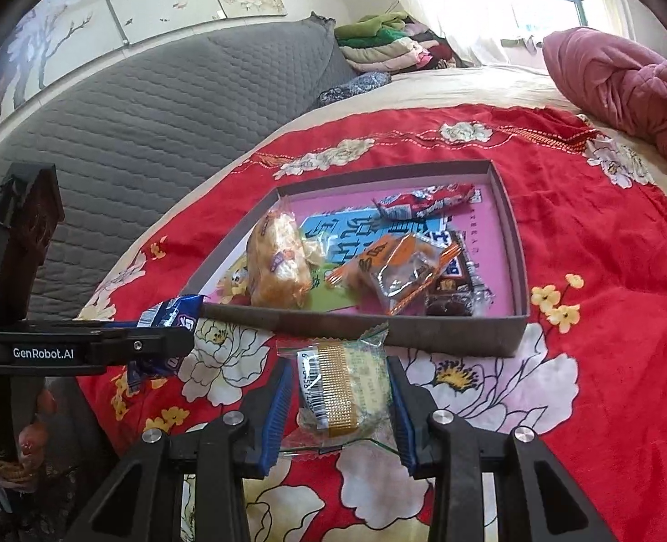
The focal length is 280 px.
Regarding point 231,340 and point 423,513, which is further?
point 231,340

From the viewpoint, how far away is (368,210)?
1.041 feet

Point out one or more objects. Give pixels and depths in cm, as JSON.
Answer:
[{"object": "pale green cake", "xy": [343, 383], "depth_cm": 9.1}, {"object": "grey quilted headboard", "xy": [138, 110], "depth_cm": 58.4}]

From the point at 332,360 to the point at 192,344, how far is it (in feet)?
0.343

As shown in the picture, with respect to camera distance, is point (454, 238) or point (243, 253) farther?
point (243, 253)

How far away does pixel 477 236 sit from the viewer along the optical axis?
224 mm

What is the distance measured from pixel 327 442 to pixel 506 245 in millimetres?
203

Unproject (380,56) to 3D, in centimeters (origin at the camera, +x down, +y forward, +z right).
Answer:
(-140.6, 141.2, 29.4)

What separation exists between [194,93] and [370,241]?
2.971ft

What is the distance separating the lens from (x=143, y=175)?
62.7 cm

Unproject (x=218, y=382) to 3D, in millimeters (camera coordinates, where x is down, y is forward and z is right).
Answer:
(89, 202, -94)

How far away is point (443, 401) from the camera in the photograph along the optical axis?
136 millimetres

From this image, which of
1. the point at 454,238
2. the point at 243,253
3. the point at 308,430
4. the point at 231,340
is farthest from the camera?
the point at 243,253

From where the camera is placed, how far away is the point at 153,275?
0.399 meters

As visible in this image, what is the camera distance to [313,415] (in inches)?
3.35

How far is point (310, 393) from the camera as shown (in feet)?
0.294

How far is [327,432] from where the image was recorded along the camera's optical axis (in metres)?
0.082

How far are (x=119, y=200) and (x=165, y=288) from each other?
0.481 meters
